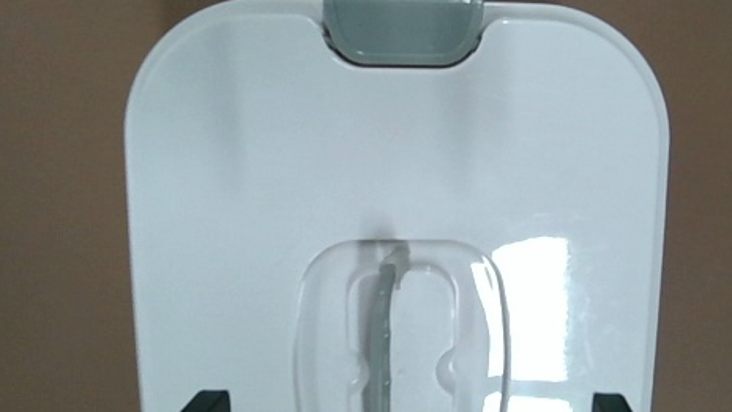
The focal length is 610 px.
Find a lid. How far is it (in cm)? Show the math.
Position in the image: (401, 251)
Edges: (133, 277), (658, 277)
Apparent span = 658 − 133 = 525 px
Physical span ≈ 23.0 cm
Distance = focal length × physical span / apparent span = 610 × 23.0 / 525 = 26.7 cm
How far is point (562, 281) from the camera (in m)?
0.27
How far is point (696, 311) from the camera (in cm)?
44.6
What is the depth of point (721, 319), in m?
0.45
